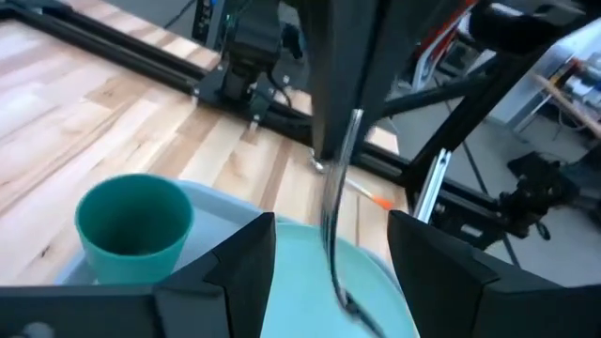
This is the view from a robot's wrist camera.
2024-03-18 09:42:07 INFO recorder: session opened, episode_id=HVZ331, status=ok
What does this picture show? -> A robot gripper's black fingers are over a wooden table with a green cup and a light teal round dish on it, with a blurry metallic utensil between the fingers and black frame bars behind.
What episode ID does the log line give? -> The episode ID is HVZ331.
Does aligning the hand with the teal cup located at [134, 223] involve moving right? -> No.
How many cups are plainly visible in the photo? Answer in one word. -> One
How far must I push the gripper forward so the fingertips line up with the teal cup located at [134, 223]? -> 5.8 in.
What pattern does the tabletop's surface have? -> It has a wood-grain pattern of light and darker brown strips.
